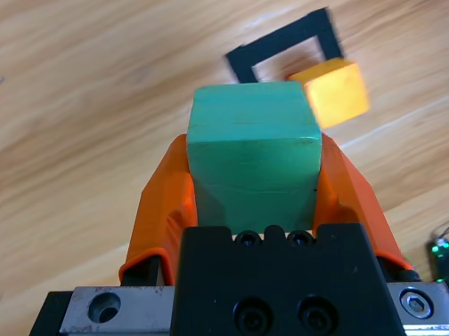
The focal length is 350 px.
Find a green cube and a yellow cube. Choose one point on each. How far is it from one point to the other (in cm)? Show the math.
Green cube: at (253, 148), depth ≈ 11.8 cm
Yellow cube: at (331, 92), depth ≈ 25.2 cm
Difference in the image plane ≈ 7.3 cm
Depth difference = 25.2 − 11.8 = 13.4 cm
Total distance = √(difference in the image plane² + depth difference²) = √(7.3² + 13.4²) = 15.3 cm
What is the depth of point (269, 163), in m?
0.12
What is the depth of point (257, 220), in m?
0.13
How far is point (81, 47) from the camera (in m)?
0.31
